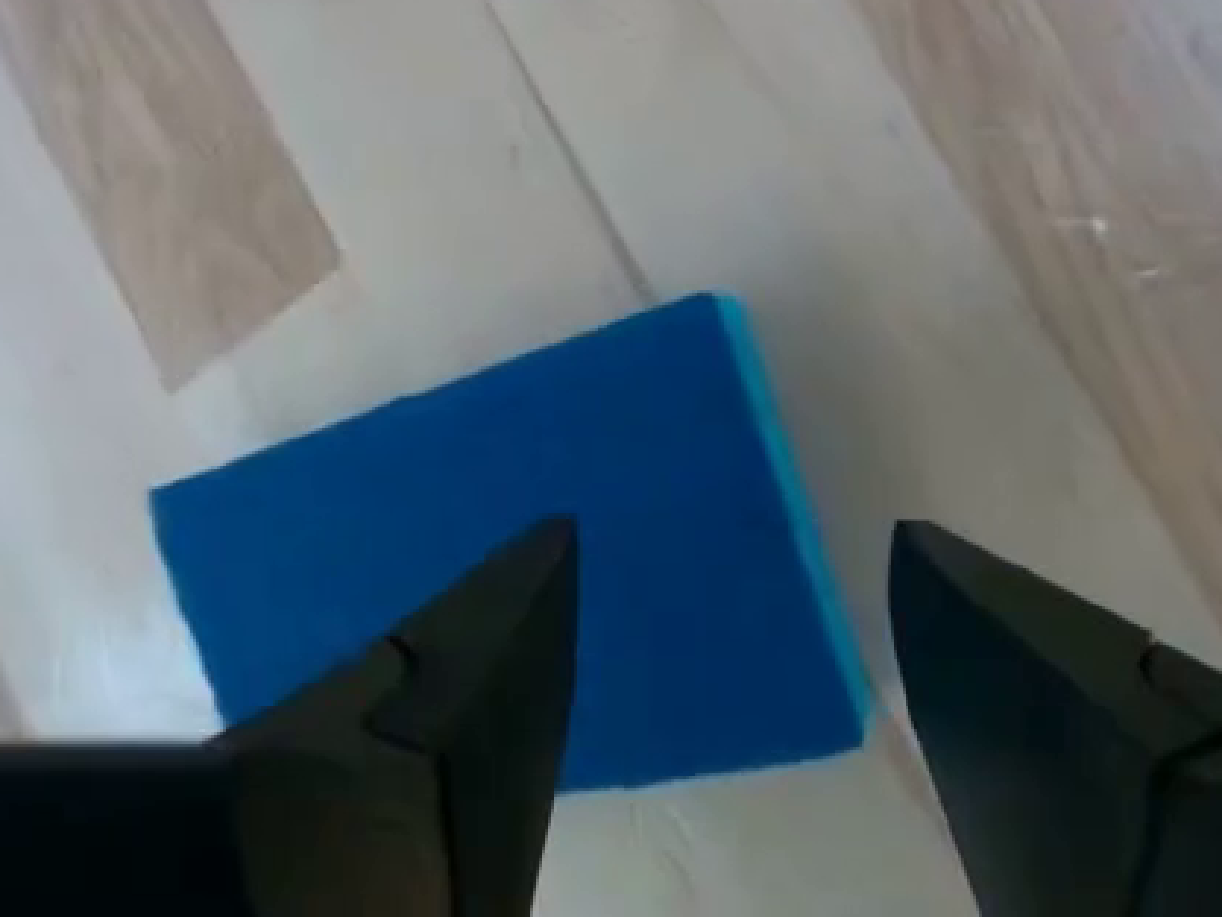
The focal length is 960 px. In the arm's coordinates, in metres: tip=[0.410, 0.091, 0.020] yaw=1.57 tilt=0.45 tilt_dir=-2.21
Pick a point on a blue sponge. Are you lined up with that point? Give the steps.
Blue sponge: at (611, 432)
Where the gripper would land: (776, 525)
Gap right in the image ≈ -0.023 m
Gap up in the image ≈ 0.011 m
Image right, in the arm's axes = (cos(yaw), sin(yaw)) = (cos(1.57), sin(1.57)) = (0.001, 1.000)
Image up, in the arm's axes = (-sin(yaw), cos(yaw)) = (-1.000, 0.001)
Move = gap right * image right + gap up * image up = -0.023 * (0.001, 1.000) + 0.011 * (-1.000, 0.001) = (-0.011, -0.023) m
Target = tip + move = (0.410, 0.091) + (-0.011, -0.023) = (0.399, 0.068) m
Length of the move = sqrt((-0.011)^2 + (-0.023)^2) = 0.025 m
Lined up (within 0.02 m)? 0.025 >= 0.02, so no
